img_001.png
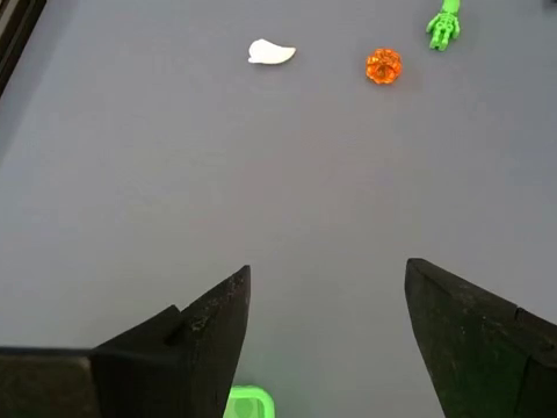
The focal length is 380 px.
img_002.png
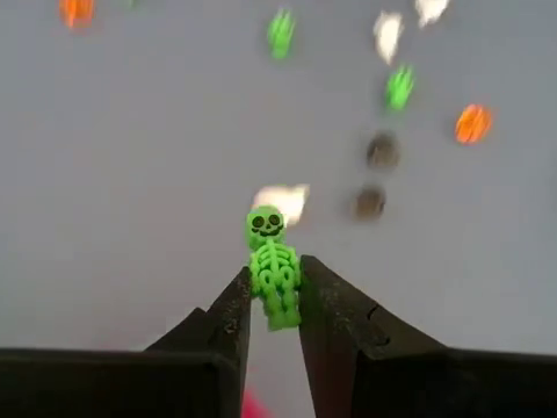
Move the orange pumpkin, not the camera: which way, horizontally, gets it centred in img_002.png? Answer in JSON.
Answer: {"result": "left"}
